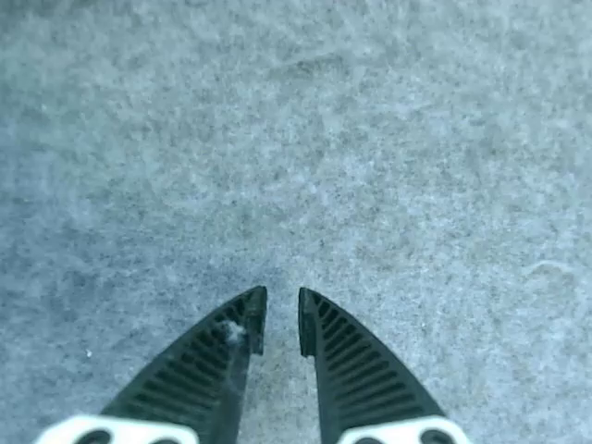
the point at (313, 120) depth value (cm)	16.6
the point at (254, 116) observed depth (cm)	16.2
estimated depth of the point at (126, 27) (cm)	15.9
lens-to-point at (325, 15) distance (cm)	17.4
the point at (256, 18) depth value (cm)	16.9
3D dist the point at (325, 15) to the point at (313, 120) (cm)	4.7
